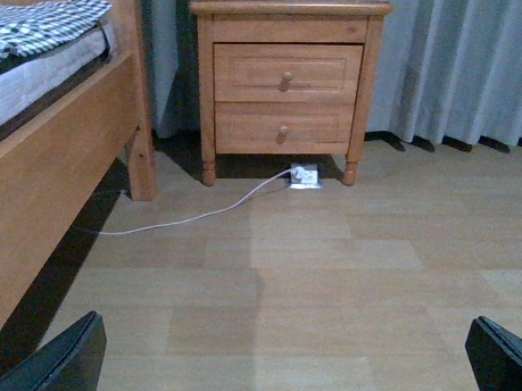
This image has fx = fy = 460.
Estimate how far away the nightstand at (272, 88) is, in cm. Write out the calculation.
Physical span ≈ 44.1 cm
Opposite edges: (200, 88), (371, 88)
Apparent span = 371 - 200 = 171 px
Distance from the camera = focal length × physical span / apparent span = 460 × 44.1 / 171 = 118.6 cm
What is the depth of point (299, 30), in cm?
109.7
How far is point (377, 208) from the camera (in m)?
1.219
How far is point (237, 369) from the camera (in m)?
0.750
